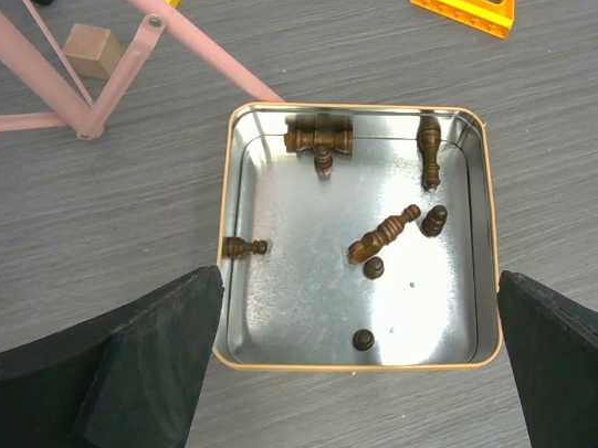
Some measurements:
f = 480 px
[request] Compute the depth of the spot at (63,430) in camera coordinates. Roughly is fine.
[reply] 8 centimetres
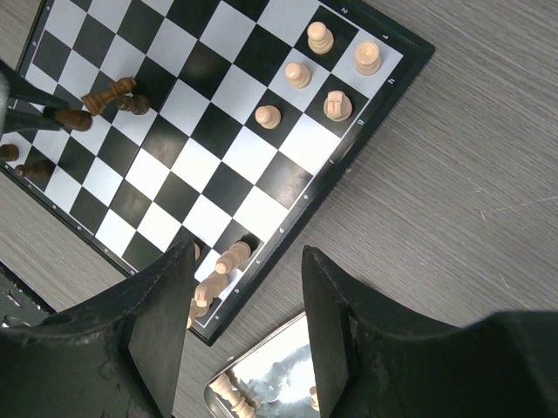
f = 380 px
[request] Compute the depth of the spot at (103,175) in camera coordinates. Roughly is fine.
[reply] 31 centimetres
